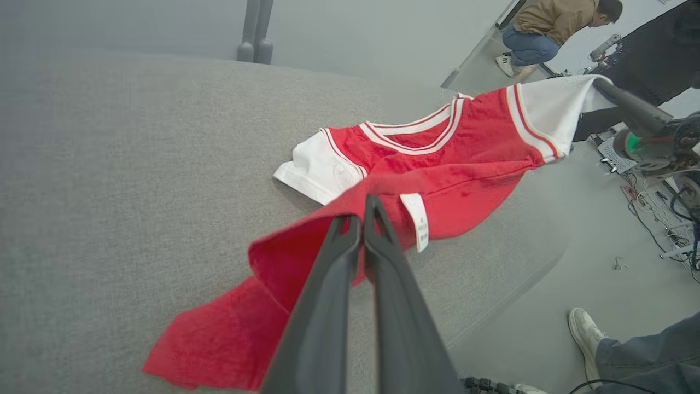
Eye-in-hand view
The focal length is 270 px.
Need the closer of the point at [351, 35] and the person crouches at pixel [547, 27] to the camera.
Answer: point at [351, 35]
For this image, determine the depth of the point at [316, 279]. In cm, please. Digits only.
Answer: 6.8
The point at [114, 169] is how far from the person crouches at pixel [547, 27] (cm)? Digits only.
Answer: 285.4
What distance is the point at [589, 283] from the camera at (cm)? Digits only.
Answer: 103.7
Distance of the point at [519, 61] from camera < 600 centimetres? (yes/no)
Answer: Yes.
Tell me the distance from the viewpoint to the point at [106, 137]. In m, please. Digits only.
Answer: 0.249
